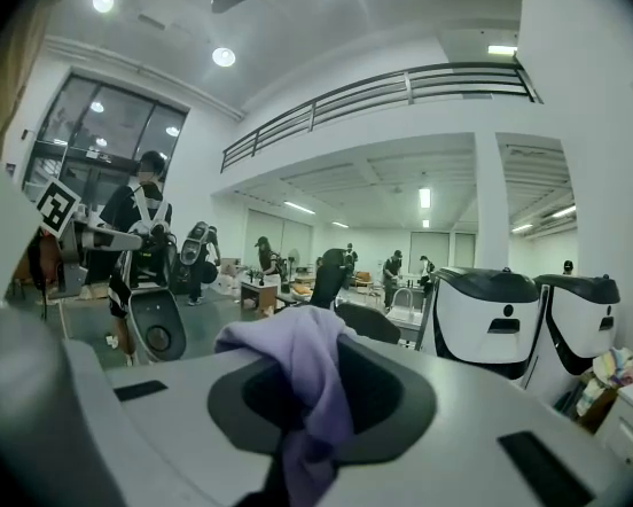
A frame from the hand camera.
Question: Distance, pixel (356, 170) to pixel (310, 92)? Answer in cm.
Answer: 195.6 centimetres

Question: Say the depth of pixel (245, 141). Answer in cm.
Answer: 381.3 centimetres

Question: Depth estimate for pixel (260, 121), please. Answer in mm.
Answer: 3639 millimetres

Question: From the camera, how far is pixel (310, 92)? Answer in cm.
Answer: 270.7 centimetres

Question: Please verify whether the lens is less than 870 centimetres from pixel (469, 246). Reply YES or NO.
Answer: YES

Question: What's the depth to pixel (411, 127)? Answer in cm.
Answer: 142.8 centimetres

